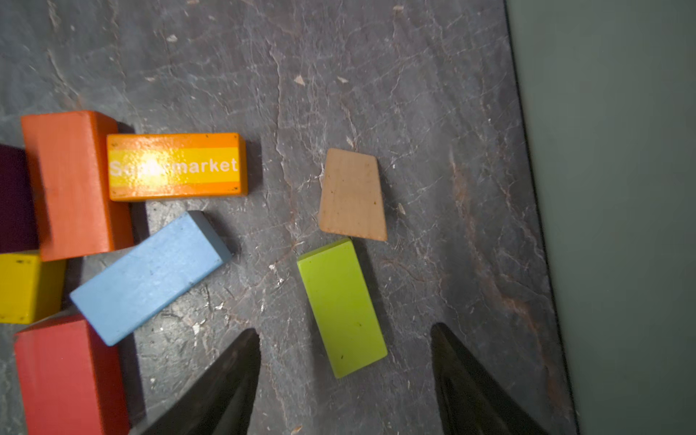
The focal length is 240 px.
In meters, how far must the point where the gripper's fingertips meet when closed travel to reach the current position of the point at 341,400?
0.066

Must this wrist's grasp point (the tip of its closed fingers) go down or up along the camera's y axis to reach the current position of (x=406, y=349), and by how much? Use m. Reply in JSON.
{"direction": "down", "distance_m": 0.026}

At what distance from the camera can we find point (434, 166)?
146 mm

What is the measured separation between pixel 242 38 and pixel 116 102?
7.0 cm

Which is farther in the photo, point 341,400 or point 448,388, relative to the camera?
point 341,400

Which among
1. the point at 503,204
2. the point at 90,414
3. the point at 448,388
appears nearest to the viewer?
the point at 448,388

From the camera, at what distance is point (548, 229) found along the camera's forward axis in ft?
0.510

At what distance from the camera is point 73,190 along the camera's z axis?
0.107m

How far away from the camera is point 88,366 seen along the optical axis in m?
0.107

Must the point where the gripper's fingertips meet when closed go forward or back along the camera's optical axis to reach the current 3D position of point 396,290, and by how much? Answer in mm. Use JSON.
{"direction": "forward", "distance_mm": 47}

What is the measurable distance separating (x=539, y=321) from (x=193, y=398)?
190 millimetres

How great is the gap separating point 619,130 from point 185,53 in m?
0.215

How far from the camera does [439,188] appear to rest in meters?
0.146

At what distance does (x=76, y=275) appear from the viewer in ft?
0.395

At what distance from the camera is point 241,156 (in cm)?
12.1

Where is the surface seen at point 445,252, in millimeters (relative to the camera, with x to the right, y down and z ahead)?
(62, 24, 147)

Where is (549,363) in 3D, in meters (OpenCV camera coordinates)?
(0.134, 0.092, 0.157)

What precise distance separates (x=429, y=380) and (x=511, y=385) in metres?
0.055

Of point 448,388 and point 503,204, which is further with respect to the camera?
point 503,204

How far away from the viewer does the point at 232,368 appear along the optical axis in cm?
7.7

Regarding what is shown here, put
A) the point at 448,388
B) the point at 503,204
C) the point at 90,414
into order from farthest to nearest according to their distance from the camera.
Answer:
the point at 503,204, the point at 90,414, the point at 448,388

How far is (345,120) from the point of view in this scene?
138 millimetres

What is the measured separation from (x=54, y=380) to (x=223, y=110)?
0.448ft

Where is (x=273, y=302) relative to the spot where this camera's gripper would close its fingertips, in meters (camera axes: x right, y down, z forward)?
(-0.038, -0.004, 0.037)

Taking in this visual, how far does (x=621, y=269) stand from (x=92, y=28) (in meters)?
0.289

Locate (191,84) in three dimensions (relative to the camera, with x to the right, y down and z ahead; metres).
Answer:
(-0.079, -0.061, 0.127)
